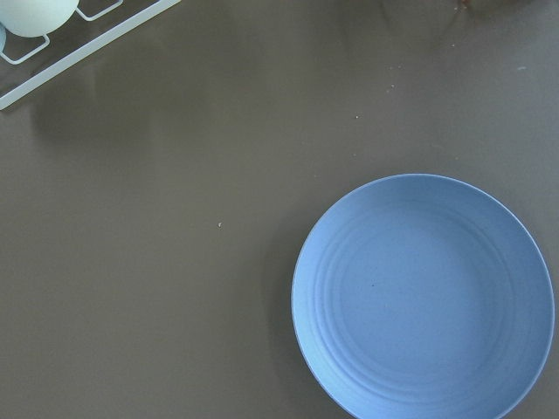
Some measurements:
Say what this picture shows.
A round blue dish sits on a plain grey-brown surface, with part of a white rack holding pale items at the top left corner.

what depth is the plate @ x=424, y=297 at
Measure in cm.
37.7 cm.

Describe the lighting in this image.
The lighting is soft and rather dim, with faint shadows on the surface.

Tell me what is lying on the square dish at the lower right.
The dish at the lower right is round rather than square, and there is nothing on it apart from a tiny speck.

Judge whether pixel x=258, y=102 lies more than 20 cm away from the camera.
Yes.

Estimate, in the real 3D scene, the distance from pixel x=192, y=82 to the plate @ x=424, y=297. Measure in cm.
31.0 cm.

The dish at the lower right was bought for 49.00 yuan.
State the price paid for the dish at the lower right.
The dish cost 49.00 yuan.

